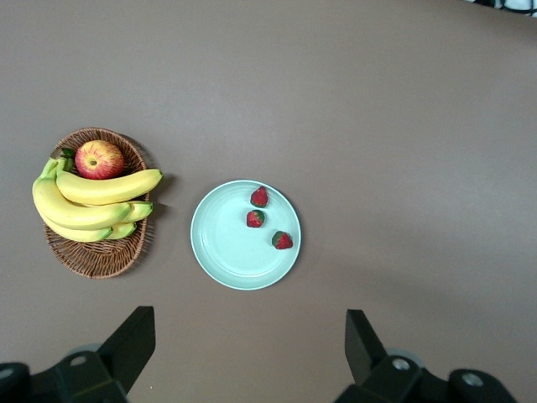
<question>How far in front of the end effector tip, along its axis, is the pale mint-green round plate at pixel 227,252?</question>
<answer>about 44.0 centimeters</answer>
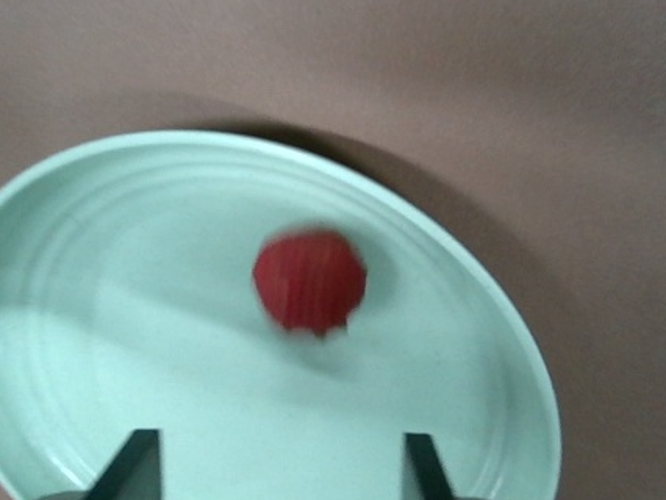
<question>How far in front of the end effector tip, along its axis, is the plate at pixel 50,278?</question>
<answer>about 4.2 centimeters</answer>
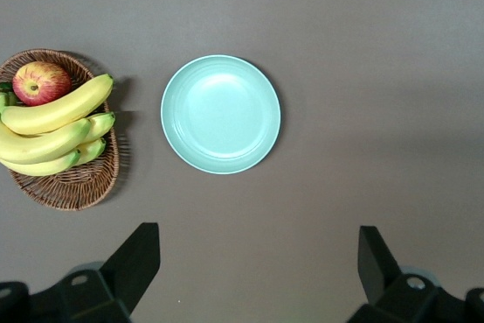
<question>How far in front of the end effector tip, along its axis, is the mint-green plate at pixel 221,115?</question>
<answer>about 41.8 centimeters</answer>
